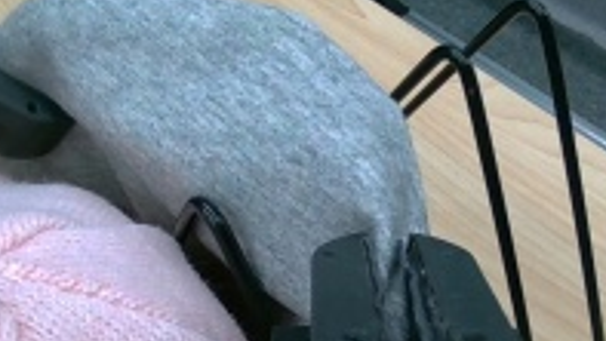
Query: How far does the camera sit from point x=250, y=173?
(A) 111 mm
(B) 156 mm
(C) 79 mm
(D) 56 mm
Result: (A) 111 mm
Query: camera to point x=558, y=204 distance pls
(A) 339 mm
(B) 177 mm
(C) 93 mm
Result: (A) 339 mm
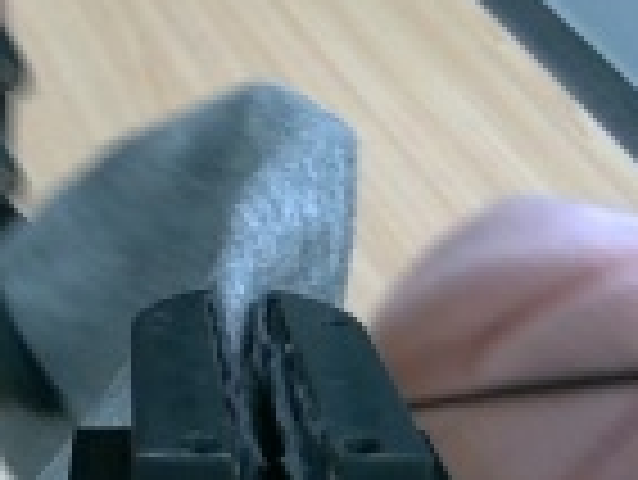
Query: How far does the camera sit from point x=495, y=278?
(A) 378 mm
(B) 245 mm
Result: (B) 245 mm
Query: camera to point x=15, y=255 distance pls
(A) 108 mm
(B) 194 mm
(C) 347 mm
Result: (B) 194 mm
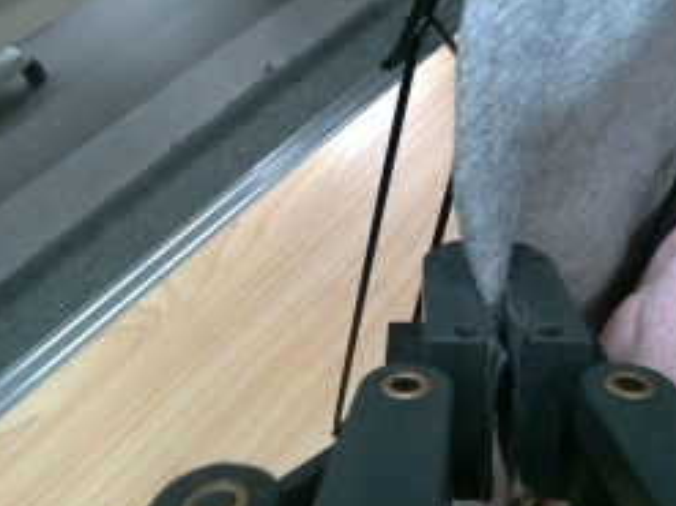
Query: How far does the camera sit from point x=234, y=318?
(A) 352 mm
(B) 498 mm
Result: (A) 352 mm
Query: camera to point x=64, y=406 distance pls
(A) 346 mm
(B) 743 mm
(C) 161 mm
(D) 1596 mm
Result: (A) 346 mm
